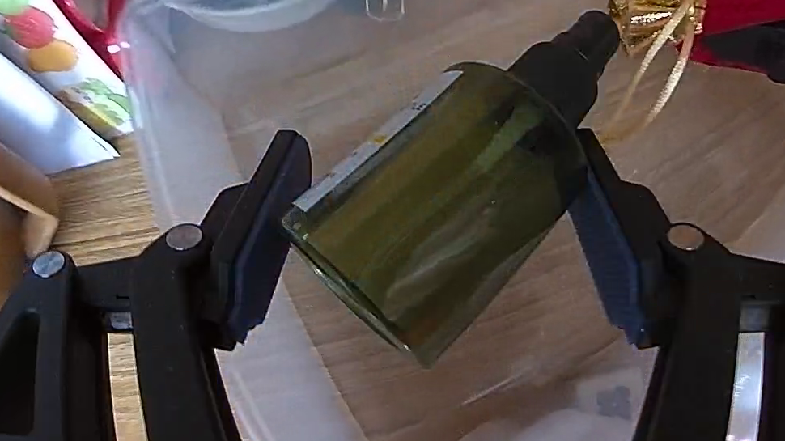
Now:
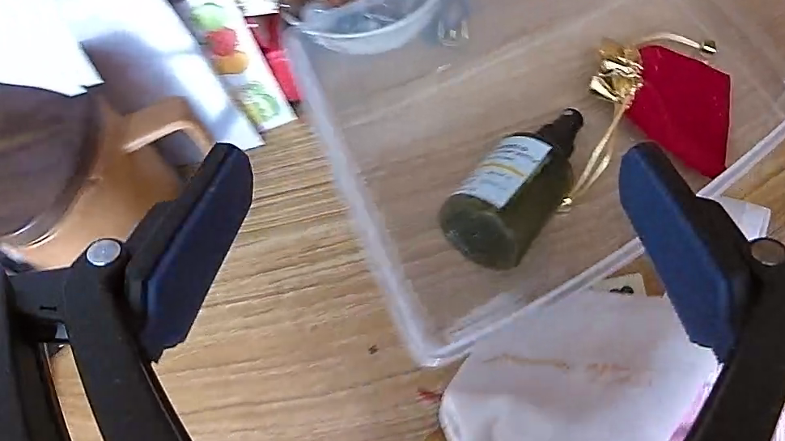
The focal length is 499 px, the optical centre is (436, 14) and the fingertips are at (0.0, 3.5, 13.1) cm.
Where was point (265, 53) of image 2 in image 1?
[95, 41]
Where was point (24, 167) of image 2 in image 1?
out of view
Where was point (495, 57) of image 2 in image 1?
[445, 37]
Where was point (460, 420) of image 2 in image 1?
out of view
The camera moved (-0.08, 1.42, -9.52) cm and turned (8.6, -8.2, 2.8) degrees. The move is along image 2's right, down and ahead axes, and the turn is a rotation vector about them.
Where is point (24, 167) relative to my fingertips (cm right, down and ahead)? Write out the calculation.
Match in image 1: out of view, so can't triangulate
Depth ≈ 13.6 cm
Right of the camera ≈ -15.9 cm
Down from the camera ≈ 5.9 cm
Offset = (right, down, depth) - fingertips = (-15.9, 5.9, 13.6) - (0.0, 3.5, 13.1) = (-15.9, 2.4, 0.5) cm
Would the fingertips close on that exact spot? no
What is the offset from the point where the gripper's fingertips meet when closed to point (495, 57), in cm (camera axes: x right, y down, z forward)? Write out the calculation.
Match in image 1: (445, 37)
Lens distortion: small
Corrected for the turn = (445, 37) rotated by (-8.6, 8.2, -2.8) degrees = (521, 112)
Disparity in y = 112 - 57 = 55 px
Pixels from centre = 112 - 14 = 98 px
Depth = (focal length · move down - pixels from centre · move ahead) / disparity = (499 · 1.42 - 98 · (-9.52)) / 55 = (708.58 - (-932.96)) / 55 = 1641.54 / 55 = 29.8 cm
Right of the camera = (x - centre x) · depth / focal length = (495 - 436) · 29.8 / 499 = 3.5 cm
Down from the camera = (y - centre y) · depth / focal length = (57 - 14) · 29.8 / 499 = 2.6 cm
Offset = (right, down, depth) - fingertips = (3.5, 2.6, 29.8) - (0.0, 3.5, 13.1) = (3.5, -0.9, 16.7) cm
Would the fingertips close on that exact spot? no
